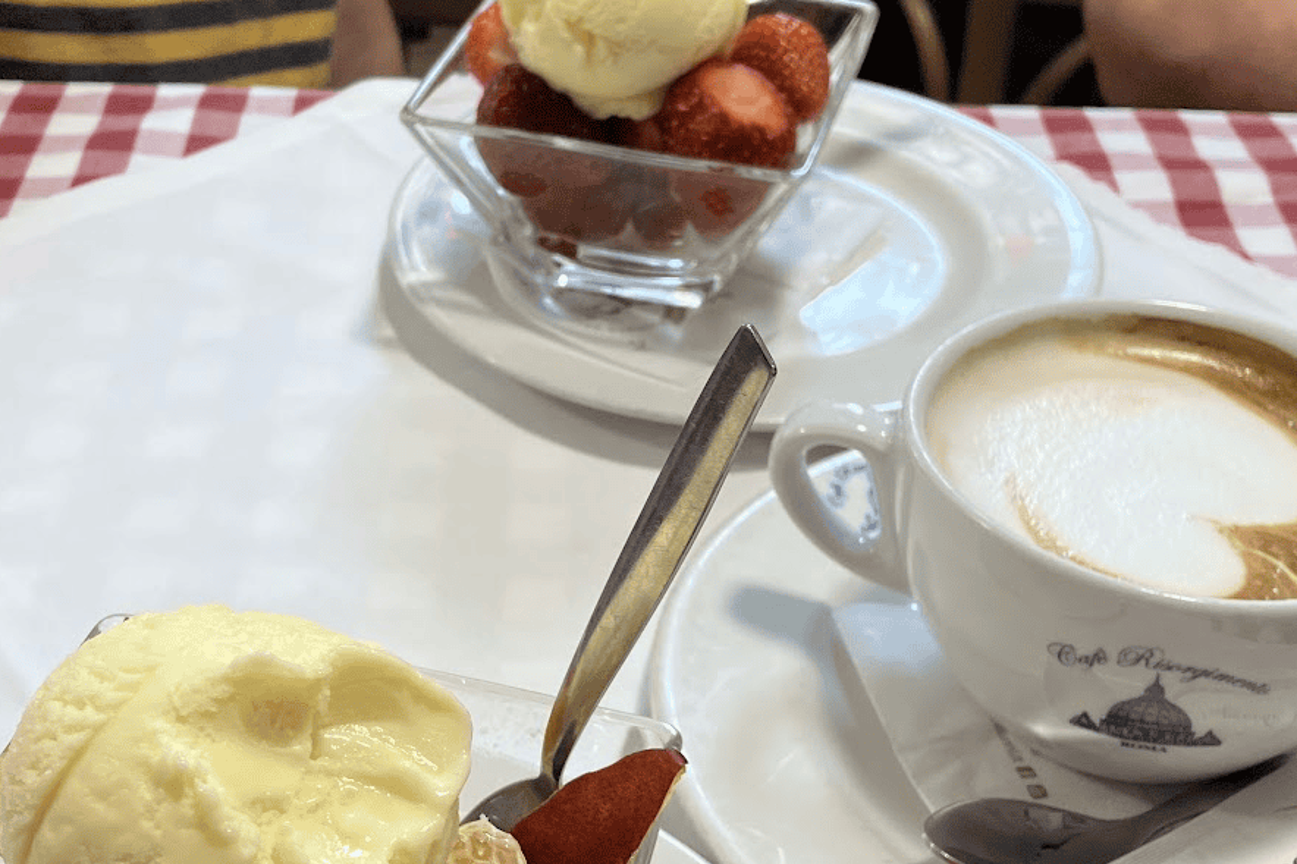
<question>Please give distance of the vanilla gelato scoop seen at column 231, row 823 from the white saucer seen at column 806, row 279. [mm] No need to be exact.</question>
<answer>273</answer>
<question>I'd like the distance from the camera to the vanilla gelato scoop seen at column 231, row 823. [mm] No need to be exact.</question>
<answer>261</answer>
